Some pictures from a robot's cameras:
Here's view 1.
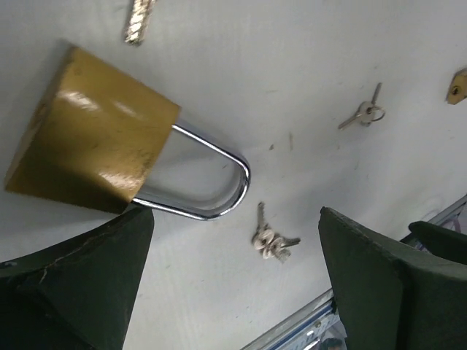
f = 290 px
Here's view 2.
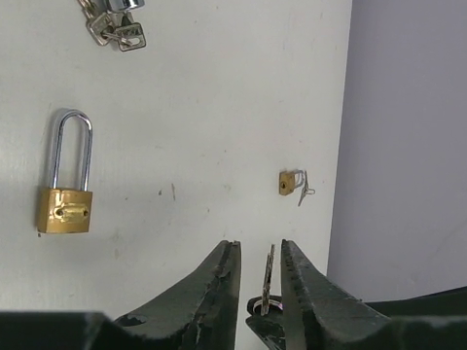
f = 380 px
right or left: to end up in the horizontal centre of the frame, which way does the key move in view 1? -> right
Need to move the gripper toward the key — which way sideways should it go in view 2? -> left
